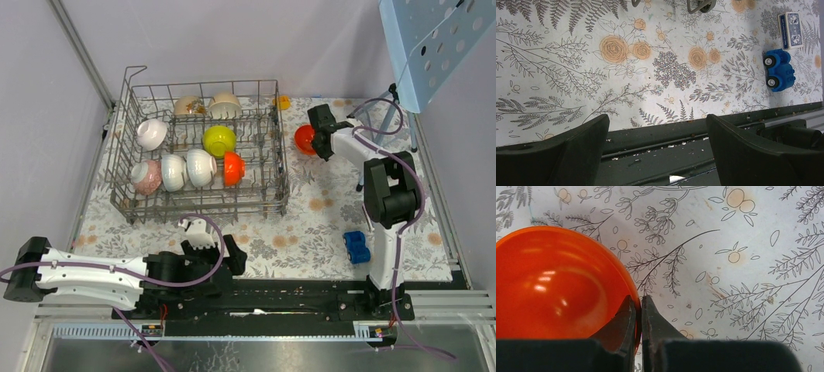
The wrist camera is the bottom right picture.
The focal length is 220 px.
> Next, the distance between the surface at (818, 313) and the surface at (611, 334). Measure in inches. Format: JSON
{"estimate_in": 6.2}
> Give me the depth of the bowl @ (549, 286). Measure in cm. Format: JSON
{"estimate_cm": 15.4}
